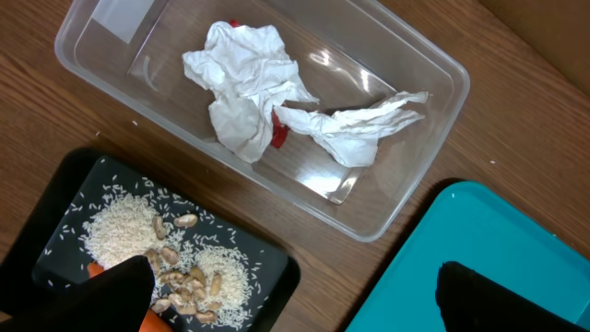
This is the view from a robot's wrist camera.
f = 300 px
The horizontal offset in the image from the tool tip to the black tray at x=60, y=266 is 263 millimeters to the left.
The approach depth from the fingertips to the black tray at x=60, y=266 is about 176 millimeters.
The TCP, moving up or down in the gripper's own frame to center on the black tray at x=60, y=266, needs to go 173 millimeters down.
